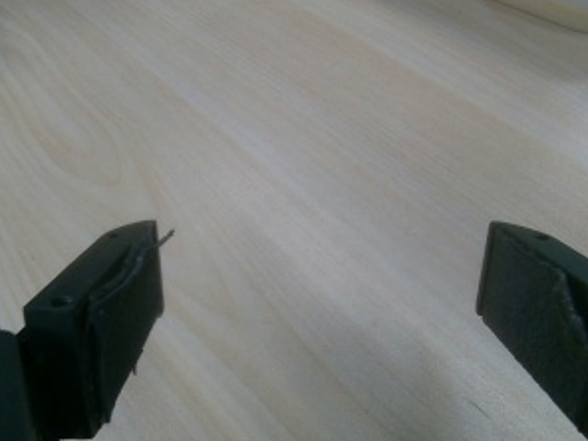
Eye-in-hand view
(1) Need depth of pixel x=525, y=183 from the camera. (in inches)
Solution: 6.3 inches.
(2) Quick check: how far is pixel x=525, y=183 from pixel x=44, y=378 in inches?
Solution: 6.3 inches.
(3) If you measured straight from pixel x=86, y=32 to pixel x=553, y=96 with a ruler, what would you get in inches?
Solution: 9.1 inches.
